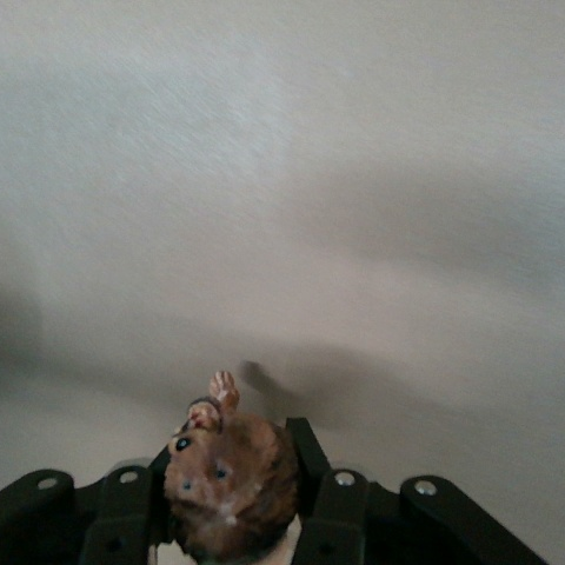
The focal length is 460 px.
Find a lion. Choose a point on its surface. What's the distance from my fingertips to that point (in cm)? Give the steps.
Where the fingertips would meet: at (248, 460), depth ~ 16.4 cm
Lion: at (230, 484), depth ~ 10.2 cm
Ahead = object depth - fingertip depth = 10.2 - 16.4 = -6.2 cm
Right of the fingertips ~ 0.0 cm
Down from the fingertips ~ -1.8 cm
Distance = sqrt(ahead**2 + right**2 + down**2) = sqrt((-6.2)**2 + 0.0**2 + (-1.8)**2) = 6.5 cm
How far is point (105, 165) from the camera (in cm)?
17.3
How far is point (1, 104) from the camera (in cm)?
17.5
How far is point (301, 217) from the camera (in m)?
0.16
